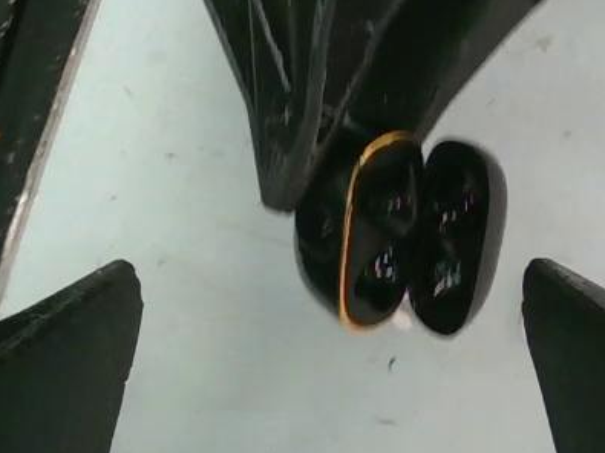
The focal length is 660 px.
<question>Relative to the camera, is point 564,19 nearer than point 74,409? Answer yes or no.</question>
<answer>No.</answer>
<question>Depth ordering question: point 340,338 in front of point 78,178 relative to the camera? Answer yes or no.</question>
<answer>No.</answer>
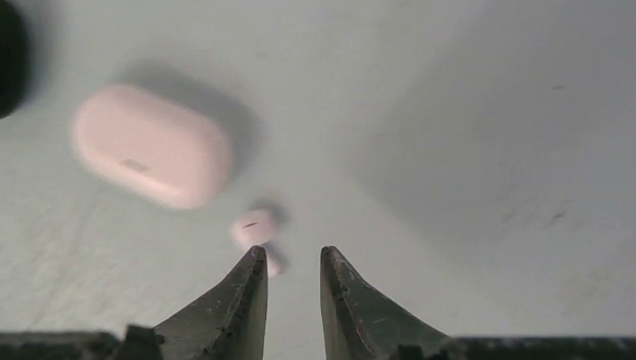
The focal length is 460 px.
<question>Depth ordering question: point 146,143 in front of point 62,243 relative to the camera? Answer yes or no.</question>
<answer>Yes.</answer>
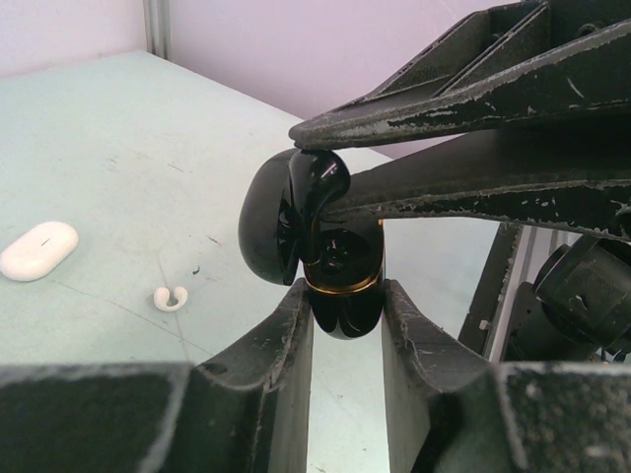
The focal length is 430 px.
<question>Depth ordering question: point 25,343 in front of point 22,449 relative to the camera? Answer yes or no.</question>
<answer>No.</answer>
